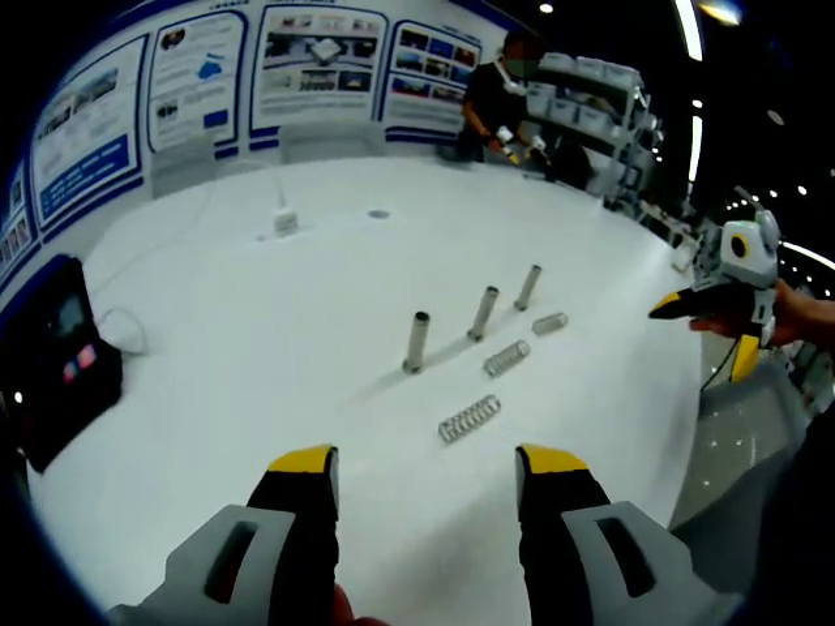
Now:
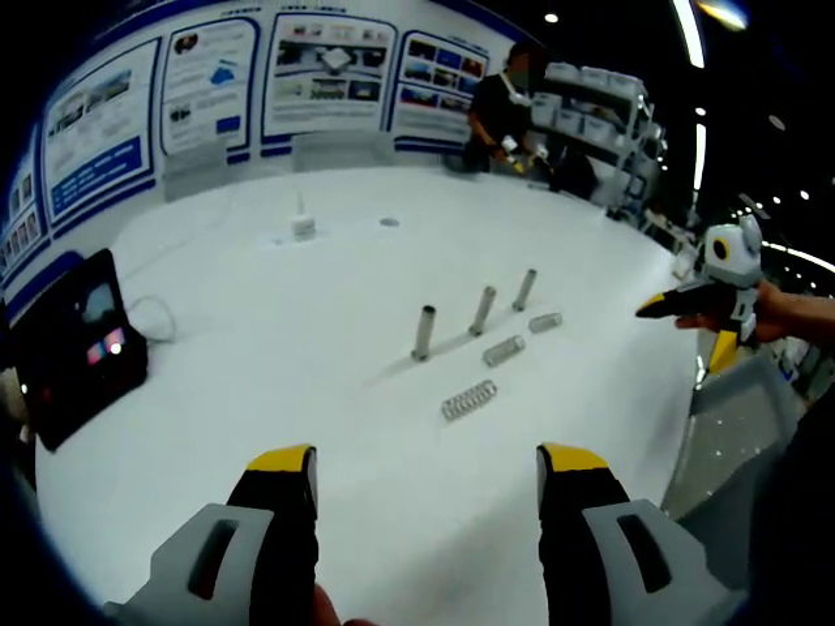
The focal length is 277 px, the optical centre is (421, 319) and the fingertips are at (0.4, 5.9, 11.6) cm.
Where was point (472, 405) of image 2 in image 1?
[473, 424]
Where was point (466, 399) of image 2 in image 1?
[466, 418]
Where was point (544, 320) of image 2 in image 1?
[549, 321]
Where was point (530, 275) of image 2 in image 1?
[534, 272]
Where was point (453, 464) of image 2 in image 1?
[453, 494]
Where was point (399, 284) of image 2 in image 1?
[392, 284]
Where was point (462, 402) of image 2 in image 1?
[461, 422]
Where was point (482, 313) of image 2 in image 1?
[482, 316]
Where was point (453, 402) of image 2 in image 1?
[451, 423]
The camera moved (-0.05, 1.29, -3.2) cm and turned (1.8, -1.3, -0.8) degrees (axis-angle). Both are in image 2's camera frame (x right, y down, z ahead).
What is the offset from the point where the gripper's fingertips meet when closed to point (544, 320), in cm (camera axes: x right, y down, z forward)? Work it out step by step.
In image 1: (549, 321)
Lens distortion: small
Without the rotation = (549, 321) rotated by (-1.8, 1.3, 0.8) degrees = (557, 332)
Disparity in x = 557 − 544 = 13 px
Pixels from centre = 557 − 421 = 136 px
Depth = (focal length × move right − pixels from centre × move ahead) ÷ disparity = (277 × (-0.05) − 136 × (-3.2)) ÷ 13 = (-13.85 − (-435.2)) ÷ 13 = 421.35 ÷ 13 = 32.4 cm
Right of the camera ≈ 15.4 cm
Down from the camera ≈ 0.1 cm
From the fingertips = (right, down, depth) − fingertips = (15.4, 0.1, 32.4) − (0.4, 5.9, 11.6) = (15.0, -5.8, 20.8) cm
Between the fingers? no
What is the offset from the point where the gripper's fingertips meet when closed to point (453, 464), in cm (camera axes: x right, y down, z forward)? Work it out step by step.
In image 1: (453, 494)
Lens distortion: too large to triangulate
Estimated depth ≈ 18.5 cm
Right of the camera ≈ 2.3 cm
Down from the camera ≈ 10.8 cm
From the fingertips = (right, down, depth) − fingertips = (2.3, 10.8, 18.5) − (0.4, 5.9, 11.6) = (1.9, 4.9, 6.9) cm
Between the fingers? no
